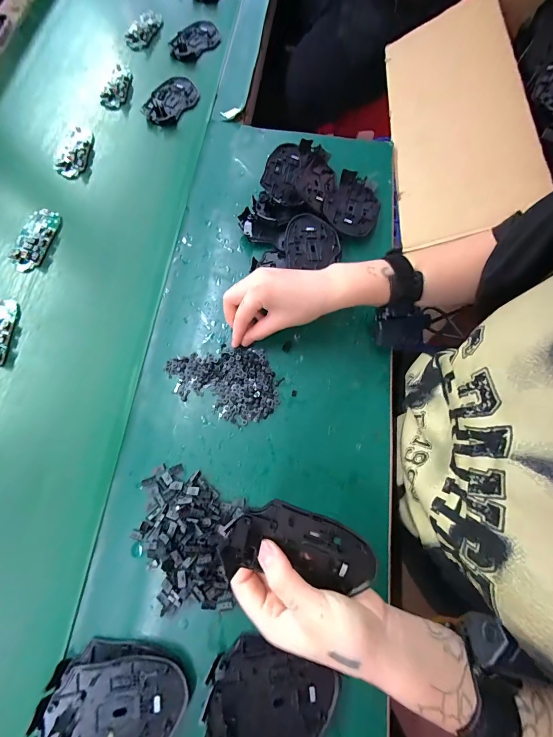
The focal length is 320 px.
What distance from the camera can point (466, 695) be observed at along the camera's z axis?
0.227 meters

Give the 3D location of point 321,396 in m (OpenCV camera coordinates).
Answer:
(0.052, 0.033, 0.373)

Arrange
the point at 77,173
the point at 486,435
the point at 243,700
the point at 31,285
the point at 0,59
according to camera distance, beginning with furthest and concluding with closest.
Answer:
the point at 0,59, the point at 77,173, the point at 31,285, the point at 243,700, the point at 486,435

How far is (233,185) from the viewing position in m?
0.473

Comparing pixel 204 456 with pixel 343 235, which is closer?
pixel 204 456

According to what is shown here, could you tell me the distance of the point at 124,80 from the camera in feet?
1.735

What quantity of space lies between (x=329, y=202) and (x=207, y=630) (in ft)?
1.708

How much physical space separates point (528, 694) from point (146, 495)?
359 millimetres

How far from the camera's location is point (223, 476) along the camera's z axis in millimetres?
344

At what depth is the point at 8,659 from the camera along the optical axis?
330mm

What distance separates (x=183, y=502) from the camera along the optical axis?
1.064 ft

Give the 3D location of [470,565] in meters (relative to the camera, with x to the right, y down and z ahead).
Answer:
(0.141, 0.143, 0.230)

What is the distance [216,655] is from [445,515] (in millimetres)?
241

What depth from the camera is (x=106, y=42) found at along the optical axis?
1.817 ft

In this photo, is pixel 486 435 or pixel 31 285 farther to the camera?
pixel 31 285

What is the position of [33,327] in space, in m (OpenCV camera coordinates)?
(-0.315, -0.054, 0.411)

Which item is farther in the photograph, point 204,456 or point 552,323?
point 204,456

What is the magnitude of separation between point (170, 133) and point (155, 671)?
2.294 feet

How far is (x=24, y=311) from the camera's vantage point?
0.410 m

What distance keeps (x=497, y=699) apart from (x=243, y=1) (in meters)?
1.067

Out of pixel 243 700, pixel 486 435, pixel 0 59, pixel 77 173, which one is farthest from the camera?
pixel 0 59

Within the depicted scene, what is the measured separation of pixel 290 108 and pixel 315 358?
1.416m

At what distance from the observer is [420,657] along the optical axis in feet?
0.758
